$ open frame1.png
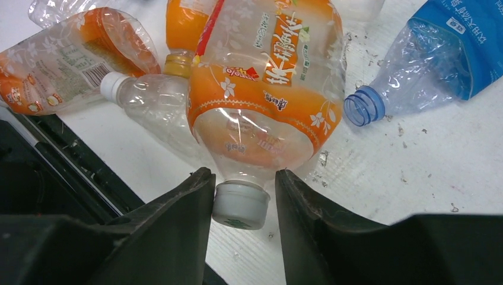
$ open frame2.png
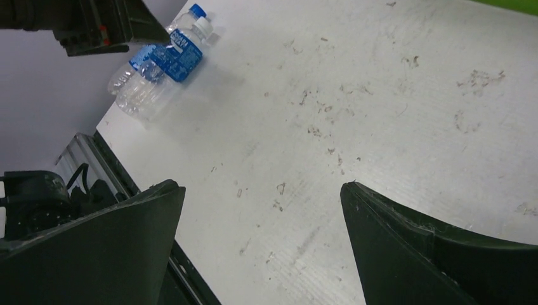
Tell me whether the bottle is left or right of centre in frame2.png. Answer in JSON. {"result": "left"}
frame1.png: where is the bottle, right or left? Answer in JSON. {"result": "right"}
